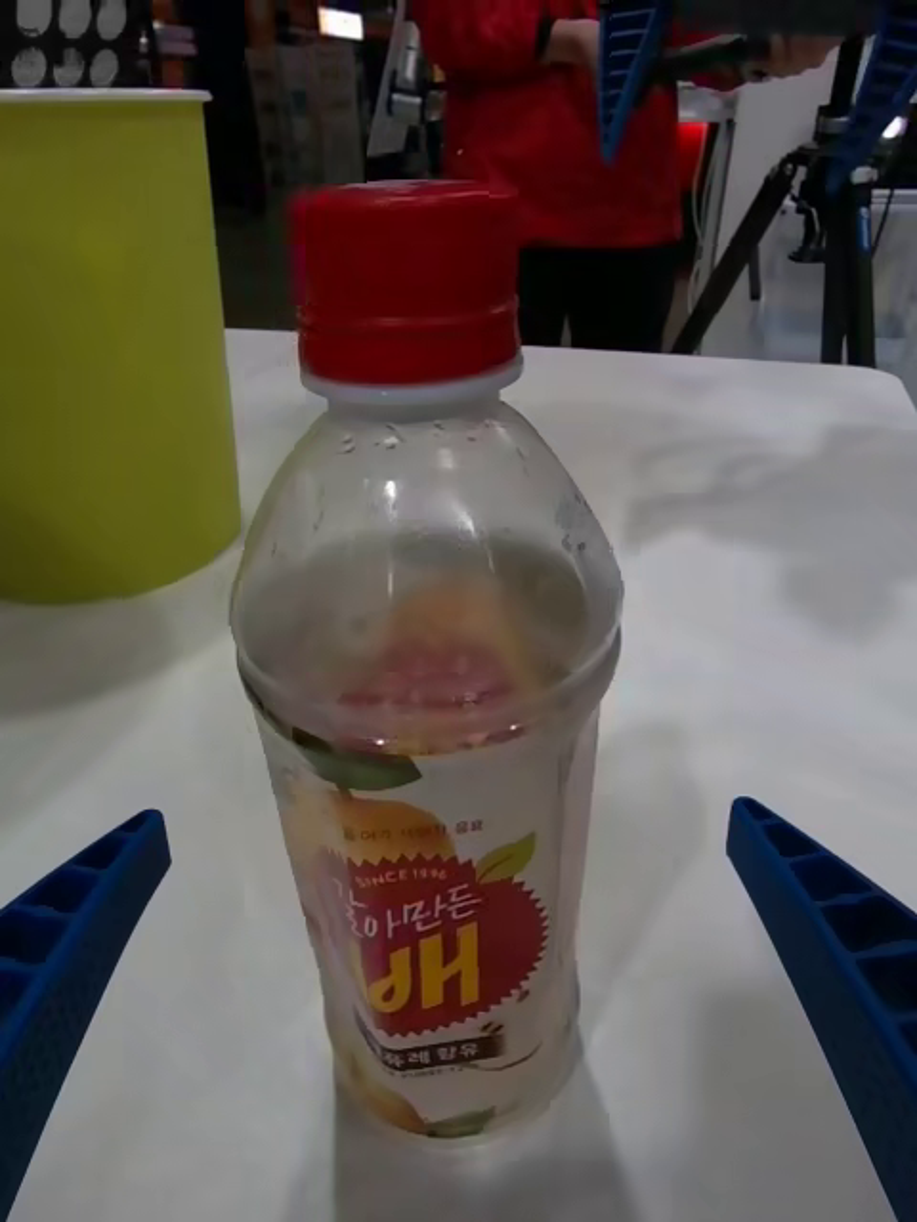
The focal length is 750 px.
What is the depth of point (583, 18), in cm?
96.3
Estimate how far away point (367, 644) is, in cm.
10.8
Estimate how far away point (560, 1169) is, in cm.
18.4
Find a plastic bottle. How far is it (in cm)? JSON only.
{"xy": [428, 642], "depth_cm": 10.8}
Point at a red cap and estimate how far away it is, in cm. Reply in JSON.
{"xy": [373, 281], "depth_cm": 9.3}
